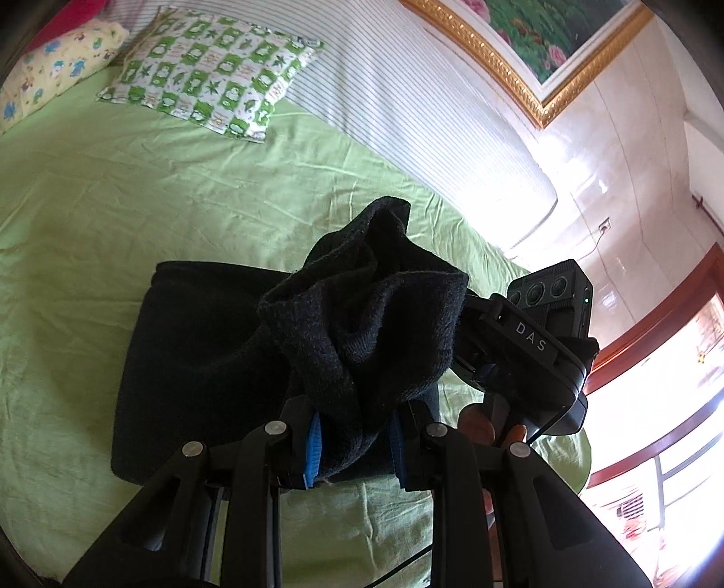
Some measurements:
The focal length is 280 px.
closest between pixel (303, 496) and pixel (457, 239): pixel (303, 496)
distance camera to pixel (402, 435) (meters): 0.081
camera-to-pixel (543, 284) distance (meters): 0.182
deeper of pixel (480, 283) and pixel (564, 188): pixel (564, 188)
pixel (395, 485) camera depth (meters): 0.216
